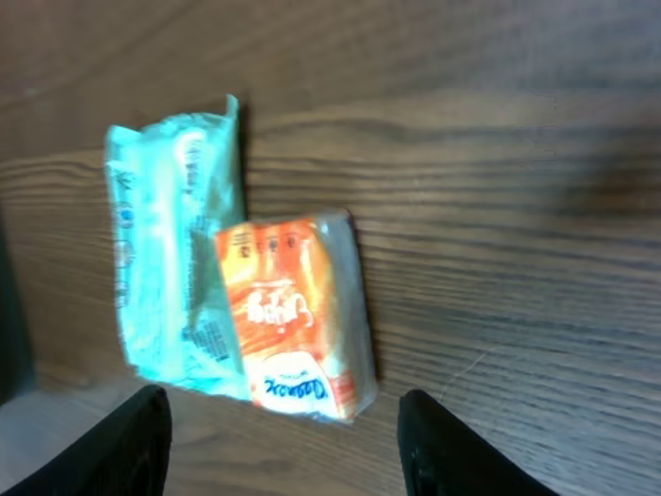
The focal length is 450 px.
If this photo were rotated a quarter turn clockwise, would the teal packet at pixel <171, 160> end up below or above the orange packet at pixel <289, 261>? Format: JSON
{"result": "above"}
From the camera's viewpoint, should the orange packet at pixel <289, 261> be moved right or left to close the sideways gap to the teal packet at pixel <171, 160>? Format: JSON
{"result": "left"}
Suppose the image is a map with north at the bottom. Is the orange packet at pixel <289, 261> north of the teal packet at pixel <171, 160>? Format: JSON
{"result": "yes"}
